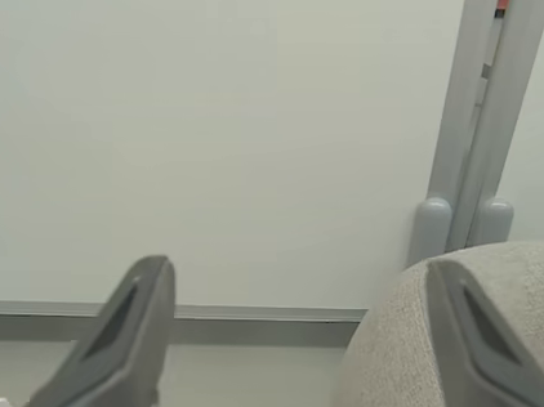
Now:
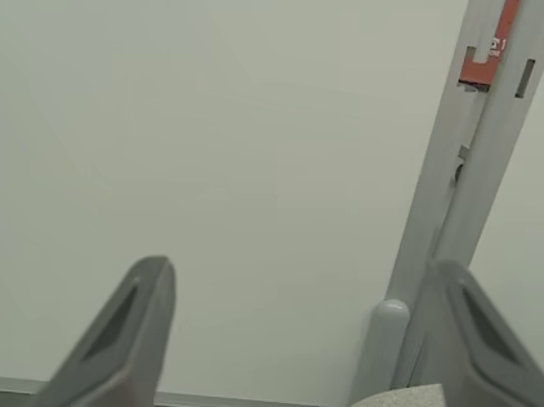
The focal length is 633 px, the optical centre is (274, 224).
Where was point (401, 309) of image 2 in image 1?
[443, 207]
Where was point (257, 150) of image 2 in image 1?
[291, 64]
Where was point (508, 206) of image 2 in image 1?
[536, 100]
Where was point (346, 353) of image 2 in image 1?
[389, 257]
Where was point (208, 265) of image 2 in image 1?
[253, 181]
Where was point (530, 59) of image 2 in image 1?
out of view
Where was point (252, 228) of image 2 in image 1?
[292, 141]
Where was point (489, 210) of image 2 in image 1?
[518, 105]
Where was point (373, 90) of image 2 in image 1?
out of view
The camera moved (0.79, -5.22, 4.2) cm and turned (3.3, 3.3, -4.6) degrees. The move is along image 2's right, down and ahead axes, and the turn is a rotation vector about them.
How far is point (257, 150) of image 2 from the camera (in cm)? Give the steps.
Match in image 1: (291, 64)
Lens distortion: small
With the camera's turn undone = (291, 64) rotated by (-3.3, -3.3, 4.6) degrees = (266, 103)
Parallax in y = 103 - 150 = -47 px
Pixels from centre = 103 - 224 = -121 px
Depth = (focal length · move down - pixels from centre · move ahead) / parallax = (633 · (-5.22) - (-121) · 4.2) / (-47) = (-3304.26 - (-508.2)) / (-47) = -2796.06 / (-47) = 59.5 cm
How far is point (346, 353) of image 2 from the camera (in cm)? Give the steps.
Match in image 1: (389, 257)
Lens distortion: small
With the camera's turn undone = (389, 257) rotated by (-3.3, -3.3, 4.6) degrees = (348, 301)
Parallax in y = 301 - 353 = -52 px
Pixels from centre = 301 - 224 = 77 px
Depth = (focal length · move down - pixels from centre · move ahead) / parallax = (633 · (-5.22) - 77 · 4.2) / (-52) = (-3304.26 - 323.4) / (-52) = -3627.66 / (-52) = 69.8 cm
